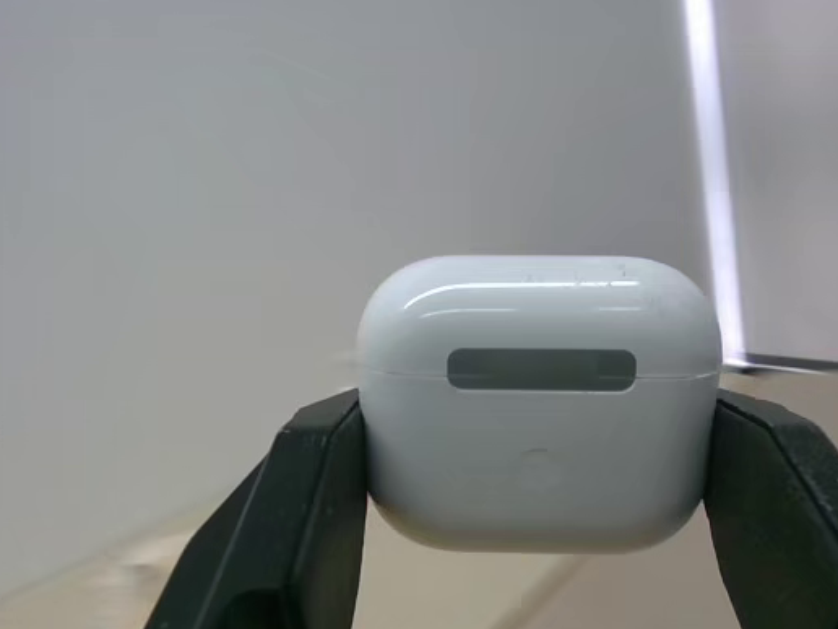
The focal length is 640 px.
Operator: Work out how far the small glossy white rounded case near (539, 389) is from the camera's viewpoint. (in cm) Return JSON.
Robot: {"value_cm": 8.4}
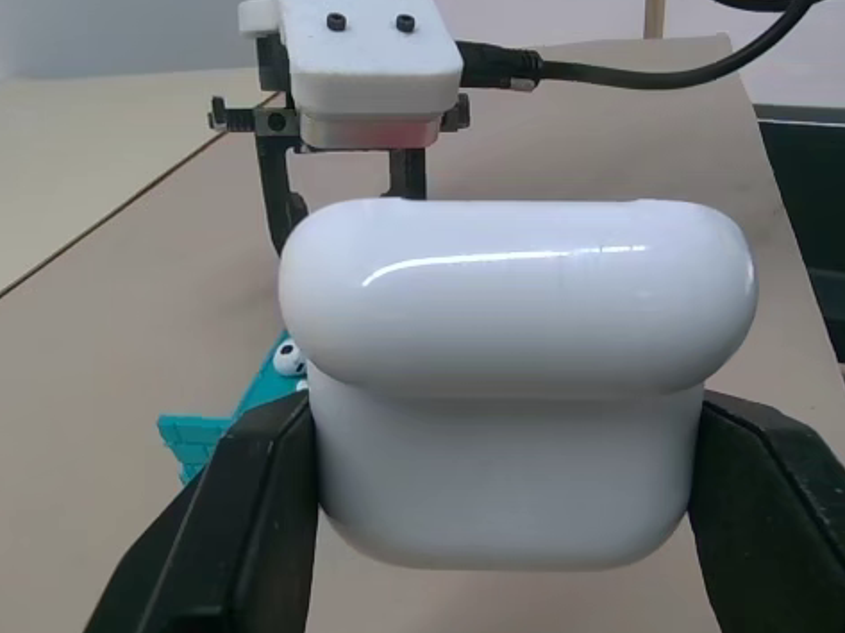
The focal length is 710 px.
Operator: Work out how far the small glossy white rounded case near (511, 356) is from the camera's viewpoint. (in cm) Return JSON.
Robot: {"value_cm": 7.2}
